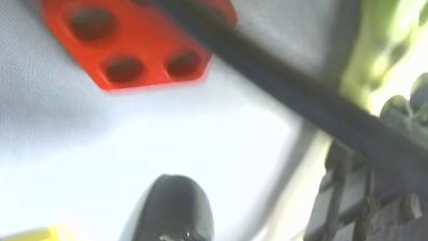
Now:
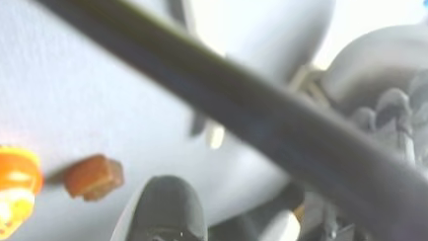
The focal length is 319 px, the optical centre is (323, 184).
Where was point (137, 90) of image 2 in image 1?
[220, 233]
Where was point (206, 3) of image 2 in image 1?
[304, 192]
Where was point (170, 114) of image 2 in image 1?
out of view
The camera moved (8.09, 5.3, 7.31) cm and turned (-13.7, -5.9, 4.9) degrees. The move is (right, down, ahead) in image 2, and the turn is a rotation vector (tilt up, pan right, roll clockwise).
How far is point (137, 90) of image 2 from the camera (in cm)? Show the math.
Match in image 1: (220, 233)
Lens distortion: small
Without the rotation = (220, 233) rotated by (13.7, 5.9, -4.9) degrees = (257, 163)
Shift in x = 257 - 137 = 120 px
Pixels from centre = 257 - 323 = -66 px
Depth = (focal length × move right - pixels from centre × move ahead) / shift = (319 × 8.09 - (-66) × 7.31) / 120 = (2580.71 - (-482.46)) / 120 = 3063.17 / 120 = 25.5 cm
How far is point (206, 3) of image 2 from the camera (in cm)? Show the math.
Match in image 1: (304, 192)
Lens distortion: small
Without the rotation = (304, 192) rotated by (13.7, 5.9, -4.9) degrees = (334, 115)
Shift in x = 334 - 206 = 128 px
Pixels from centre = 334 - 323 = 11 px
Depth = (focal length × move right - pixels from centre × move ahead) / shift = (319 × 8.09 - 11 × 7.31) / 128 = (2580.71 - 80.41) / 128 = 2500.3 / 128 = 19.5 cm
